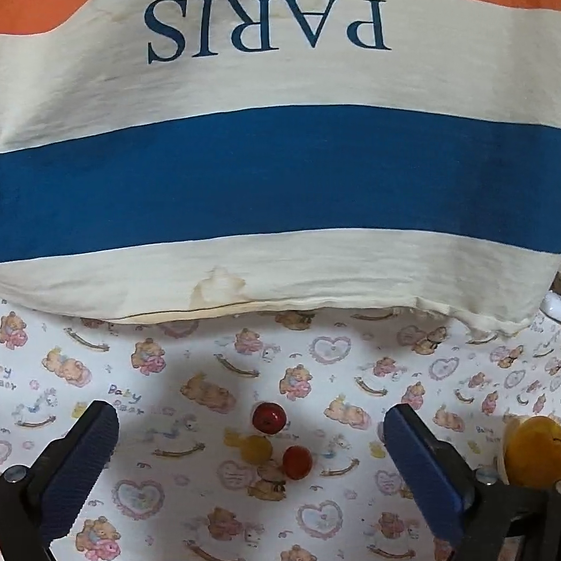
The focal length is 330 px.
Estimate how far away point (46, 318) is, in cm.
24.7
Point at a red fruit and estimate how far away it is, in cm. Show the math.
Position in the image: (269, 418)
Edges: (252, 414), (286, 422)
Span in pixels = √((286 − 252)² + (422 − 414)²) = 35 px
True span ≈ 2.8 cm
Distance from the camera = focal length × true span ÷ span in pixels = 330 × 2.8 ÷ 35 = 26.4 cm
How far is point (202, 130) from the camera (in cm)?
14.2
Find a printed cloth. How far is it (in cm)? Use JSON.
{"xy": [218, 551], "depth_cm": 17.3}
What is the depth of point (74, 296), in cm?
15.9
